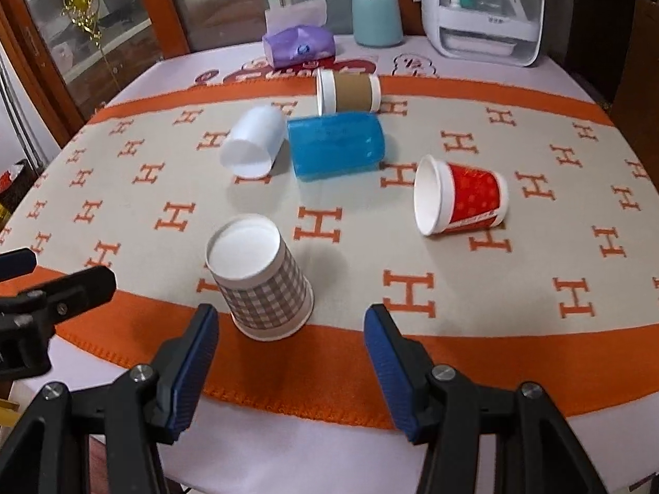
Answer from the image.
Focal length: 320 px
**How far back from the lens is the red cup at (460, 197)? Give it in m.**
roughly 0.236 metres

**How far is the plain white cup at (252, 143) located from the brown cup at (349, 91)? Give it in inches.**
roughly 6.1 inches

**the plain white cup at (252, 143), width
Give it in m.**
roughly 0.062 metres

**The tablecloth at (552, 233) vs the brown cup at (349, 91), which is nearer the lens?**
the tablecloth

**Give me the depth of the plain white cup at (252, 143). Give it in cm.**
roughly 33.7 centimetres

